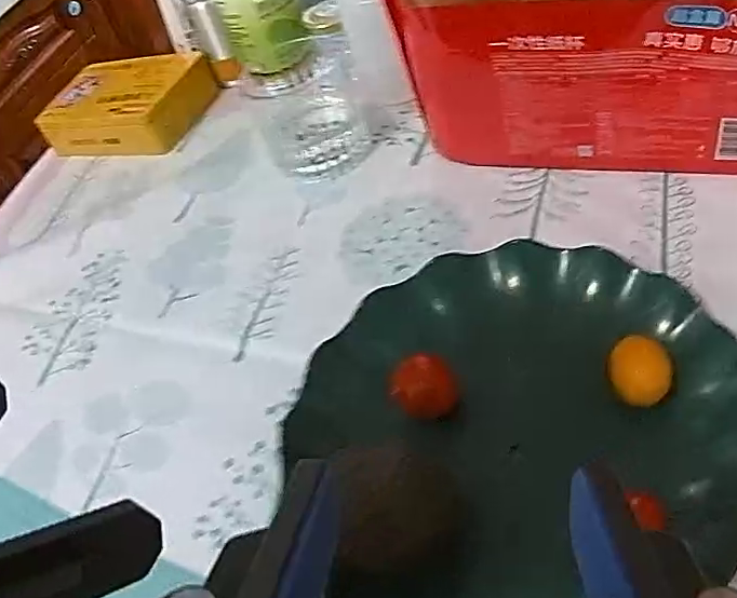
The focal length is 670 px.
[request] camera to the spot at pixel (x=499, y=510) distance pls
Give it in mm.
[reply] 303
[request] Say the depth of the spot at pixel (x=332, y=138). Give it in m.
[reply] 0.487
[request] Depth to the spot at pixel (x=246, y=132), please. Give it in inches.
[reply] 22.5
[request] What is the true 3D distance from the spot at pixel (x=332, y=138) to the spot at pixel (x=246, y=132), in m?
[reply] 0.122
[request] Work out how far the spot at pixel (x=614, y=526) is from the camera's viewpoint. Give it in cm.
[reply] 9.2
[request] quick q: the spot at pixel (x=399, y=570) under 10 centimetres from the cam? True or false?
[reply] false
